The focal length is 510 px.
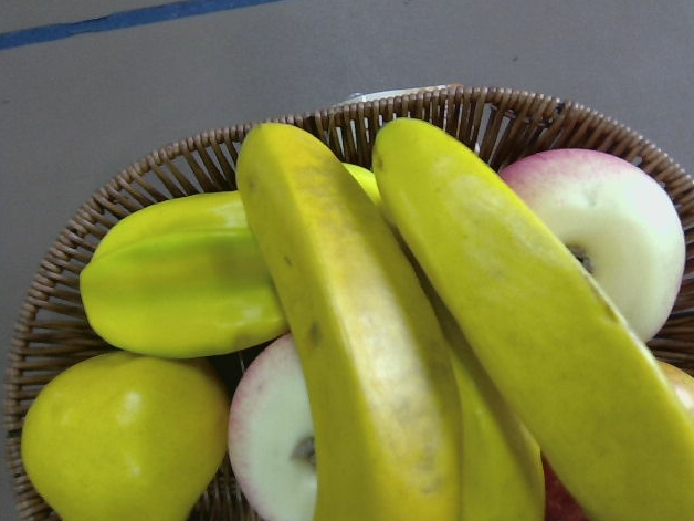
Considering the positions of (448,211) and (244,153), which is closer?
(448,211)

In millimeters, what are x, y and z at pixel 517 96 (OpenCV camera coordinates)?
(73, -70, 218)

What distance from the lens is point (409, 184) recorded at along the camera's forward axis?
12.9 cm

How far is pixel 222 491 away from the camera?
0.235 m

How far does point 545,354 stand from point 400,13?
22.7cm

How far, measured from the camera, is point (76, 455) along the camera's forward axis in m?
0.177

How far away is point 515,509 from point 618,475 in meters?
0.032

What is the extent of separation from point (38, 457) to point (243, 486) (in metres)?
0.074

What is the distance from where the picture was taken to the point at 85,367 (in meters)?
0.192

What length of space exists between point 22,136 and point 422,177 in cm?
25.9

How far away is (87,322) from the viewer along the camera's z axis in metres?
0.237

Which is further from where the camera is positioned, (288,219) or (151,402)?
(151,402)

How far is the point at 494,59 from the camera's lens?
0.265 metres

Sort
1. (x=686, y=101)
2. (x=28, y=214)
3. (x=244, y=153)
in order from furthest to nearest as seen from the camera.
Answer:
1. (x=28, y=214)
2. (x=686, y=101)
3. (x=244, y=153)

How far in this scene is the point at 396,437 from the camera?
10.8 cm

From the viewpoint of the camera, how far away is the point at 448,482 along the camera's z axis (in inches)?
4.34

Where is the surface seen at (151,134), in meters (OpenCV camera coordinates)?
(-0.106, -0.068, 0.277)

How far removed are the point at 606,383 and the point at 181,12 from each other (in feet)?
0.936

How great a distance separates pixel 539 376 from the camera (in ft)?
0.348

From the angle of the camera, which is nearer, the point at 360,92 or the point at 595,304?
the point at 595,304

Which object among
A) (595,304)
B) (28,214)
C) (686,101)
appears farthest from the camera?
(28,214)

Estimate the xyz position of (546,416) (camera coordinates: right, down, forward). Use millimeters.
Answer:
(42, 33, 108)
